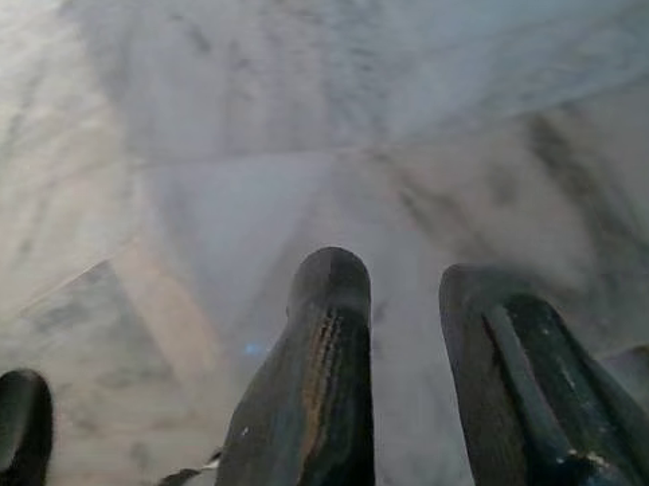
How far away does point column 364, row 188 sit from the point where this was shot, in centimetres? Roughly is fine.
64

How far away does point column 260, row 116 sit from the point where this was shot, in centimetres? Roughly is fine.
65

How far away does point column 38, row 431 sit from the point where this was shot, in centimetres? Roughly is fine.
61

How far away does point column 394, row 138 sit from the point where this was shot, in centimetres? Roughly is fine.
64

